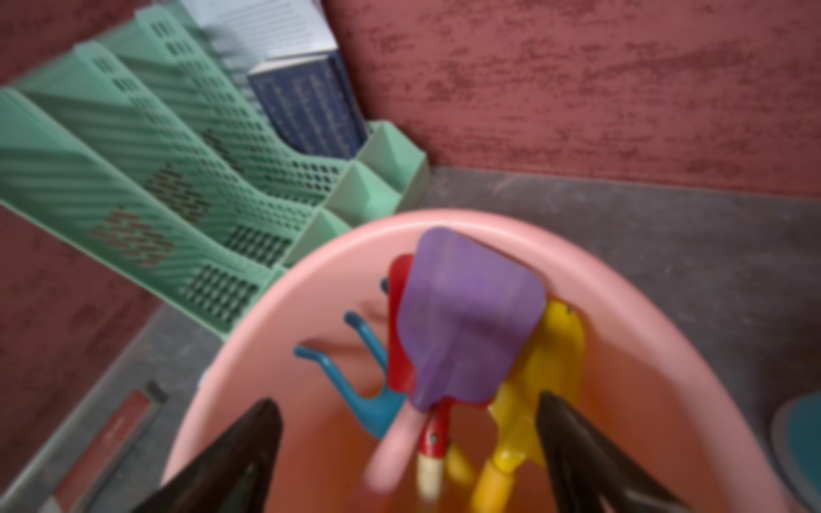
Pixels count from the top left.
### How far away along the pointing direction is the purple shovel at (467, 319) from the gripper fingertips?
approximately 0.066 m

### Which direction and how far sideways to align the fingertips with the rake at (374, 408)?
0.022 m to the left

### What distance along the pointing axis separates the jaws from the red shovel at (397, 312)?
approximately 0.085 m

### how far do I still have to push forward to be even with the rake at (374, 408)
approximately 0.068 m

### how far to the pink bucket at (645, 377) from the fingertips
approximately 0.088 m

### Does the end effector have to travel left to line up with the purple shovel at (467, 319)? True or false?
false

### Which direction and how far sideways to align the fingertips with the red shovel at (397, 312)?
0.006 m to the left

